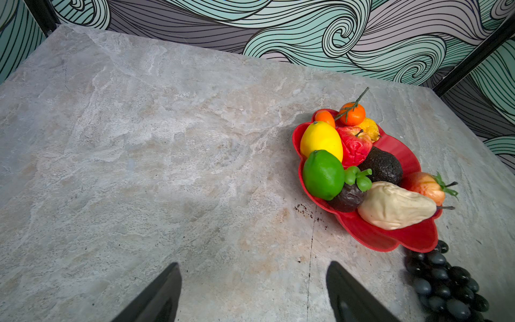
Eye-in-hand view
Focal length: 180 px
does the fruit bowl near (x=390, y=239) fall within 7 inches of gripper tips
no
